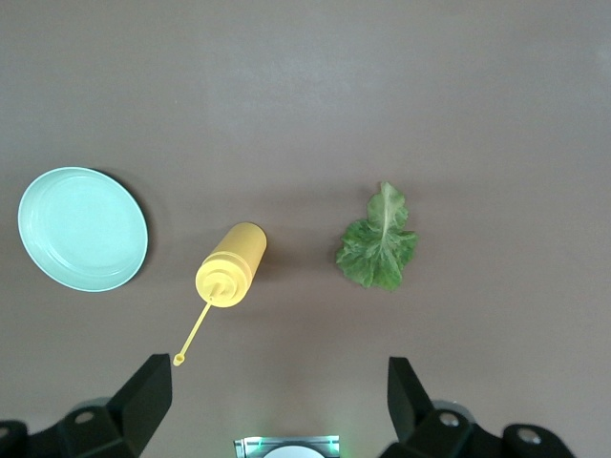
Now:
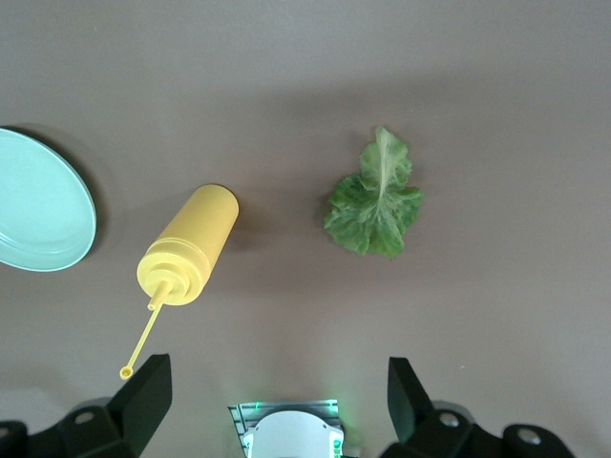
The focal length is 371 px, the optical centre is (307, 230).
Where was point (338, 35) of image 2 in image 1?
[354, 115]
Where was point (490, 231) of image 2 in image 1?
[472, 271]
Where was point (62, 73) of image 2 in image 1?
[143, 131]
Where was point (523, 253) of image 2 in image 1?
[501, 292]
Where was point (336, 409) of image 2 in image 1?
[337, 448]
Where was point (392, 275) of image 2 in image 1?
[392, 308]
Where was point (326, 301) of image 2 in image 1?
[333, 332]
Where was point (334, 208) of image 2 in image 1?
[346, 245]
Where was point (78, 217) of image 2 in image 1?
[131, 245]
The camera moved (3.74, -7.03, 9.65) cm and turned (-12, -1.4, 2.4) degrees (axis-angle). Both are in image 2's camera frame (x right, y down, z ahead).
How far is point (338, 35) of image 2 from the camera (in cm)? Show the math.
Same point in image 1: (354, 115)
Lens distortion: small
With the camera's turn undone = (354, 115) rotated by (12, 1.4, -2.4) degrees = (361, 20)
Shift in x = 361 - 338 = 23 px
Pixels from centre = 361 - 307 = 54 px
Depth = (focal length * move right - pixels from centre * move ahead) / shift = (371 * 3.74 - 54 * 9.65) / 23 = (1387.54 - 521.1) / 23 = 866.44 / 23 = 37.7 cm
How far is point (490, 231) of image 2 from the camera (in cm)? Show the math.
Same point in image 1: (472, 271)
Lens distortion: small
With the camera's turn undone = (472, 271) rotated by (12, 1.4, -2.4) degrees = (483, 186)
Shift in y = 186 - 231 = -45 px
Pixels from centre = 186 - 230 = -44 px
Depth = (focal length * move down - pixels from centre * move ahead) / shift = (371 * (-7.03) - (-44) * 9.65) / (-45) = (-2608.13 - (-424.6)) / (-45) = -2183.53 / (-45) = 48.5 cm
